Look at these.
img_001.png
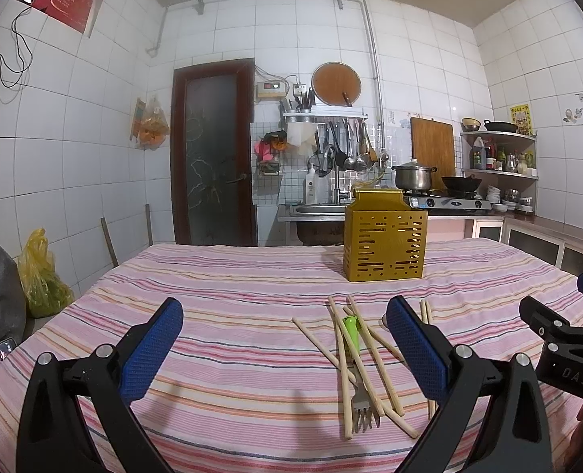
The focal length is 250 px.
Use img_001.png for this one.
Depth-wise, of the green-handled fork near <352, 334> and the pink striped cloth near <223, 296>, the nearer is the green-handled fork.
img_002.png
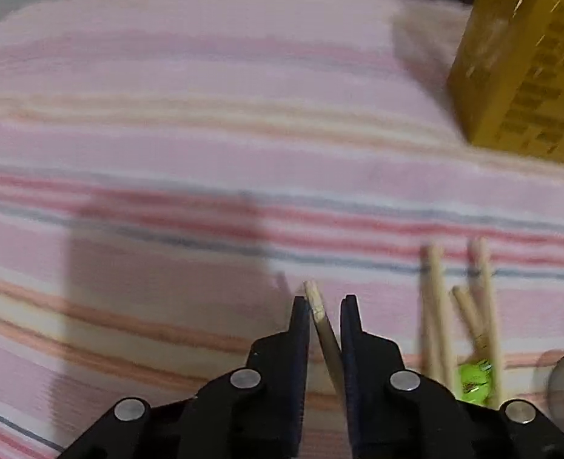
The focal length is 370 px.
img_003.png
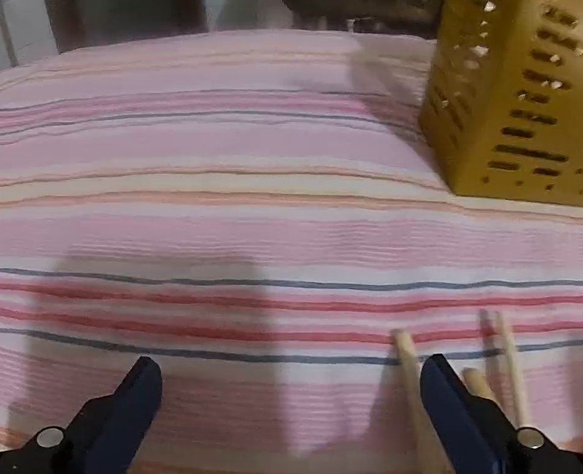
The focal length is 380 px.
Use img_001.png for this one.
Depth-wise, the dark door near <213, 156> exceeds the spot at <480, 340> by 146.4 centimeters.
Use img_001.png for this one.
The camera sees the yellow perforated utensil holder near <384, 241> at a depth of 42.1 centimeters.
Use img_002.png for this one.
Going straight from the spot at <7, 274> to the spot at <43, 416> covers 7.5 centimeters.
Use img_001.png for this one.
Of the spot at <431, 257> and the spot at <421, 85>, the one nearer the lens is the spot at <431, 257>.
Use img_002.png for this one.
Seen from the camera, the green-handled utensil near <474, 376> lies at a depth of 12.9 centimeters.
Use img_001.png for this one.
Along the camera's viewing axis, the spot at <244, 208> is 175.9 centimeters out.
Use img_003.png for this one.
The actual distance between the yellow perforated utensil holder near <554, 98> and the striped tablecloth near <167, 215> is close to 18.9 centimeters.
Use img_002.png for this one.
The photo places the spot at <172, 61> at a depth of 24.1 centimeters.
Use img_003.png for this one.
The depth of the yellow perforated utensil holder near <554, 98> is 13.8 centimeters.
